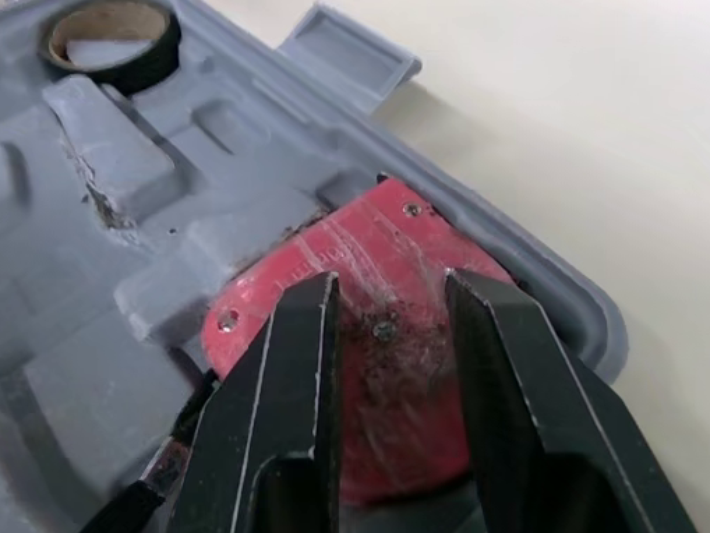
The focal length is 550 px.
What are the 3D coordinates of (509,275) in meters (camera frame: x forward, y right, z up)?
(0.119, 0.033, -0.002)

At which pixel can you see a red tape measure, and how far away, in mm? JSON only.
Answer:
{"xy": [381, 348], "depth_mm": 101}

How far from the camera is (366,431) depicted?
0.309 feet

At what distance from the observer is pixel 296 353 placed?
0.072 m

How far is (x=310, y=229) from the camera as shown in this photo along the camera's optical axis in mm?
119

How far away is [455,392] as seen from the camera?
0.098 metres

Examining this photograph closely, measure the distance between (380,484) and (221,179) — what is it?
9.2cm

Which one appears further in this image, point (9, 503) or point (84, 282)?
point (84, 282)

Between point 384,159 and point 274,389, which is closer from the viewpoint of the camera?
point 274,389

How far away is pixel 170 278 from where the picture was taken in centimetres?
12.4

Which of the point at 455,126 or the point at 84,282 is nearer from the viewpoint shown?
the point at 84,282

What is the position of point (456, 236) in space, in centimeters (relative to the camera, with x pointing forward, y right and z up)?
(11.8, 2.1, 0.7)

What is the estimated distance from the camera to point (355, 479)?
0.301ft

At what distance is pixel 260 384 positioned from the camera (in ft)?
0.217

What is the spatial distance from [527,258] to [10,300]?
119 mm

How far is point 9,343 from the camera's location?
0.388 feet

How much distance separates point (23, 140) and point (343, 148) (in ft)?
0.323

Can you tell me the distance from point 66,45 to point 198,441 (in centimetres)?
17.0
